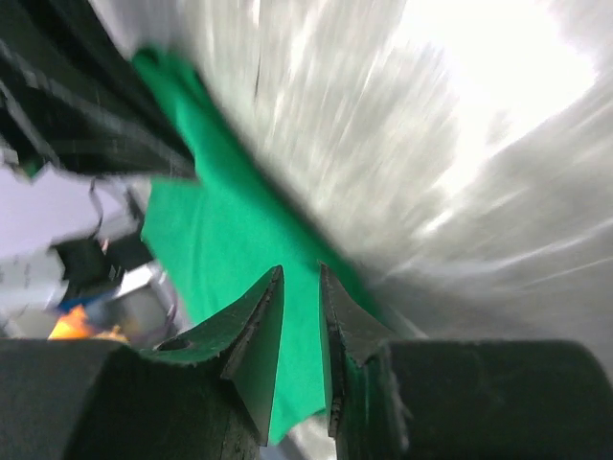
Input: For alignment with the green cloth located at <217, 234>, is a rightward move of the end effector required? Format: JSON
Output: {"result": false}
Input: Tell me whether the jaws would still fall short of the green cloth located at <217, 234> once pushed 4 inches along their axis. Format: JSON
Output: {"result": false}
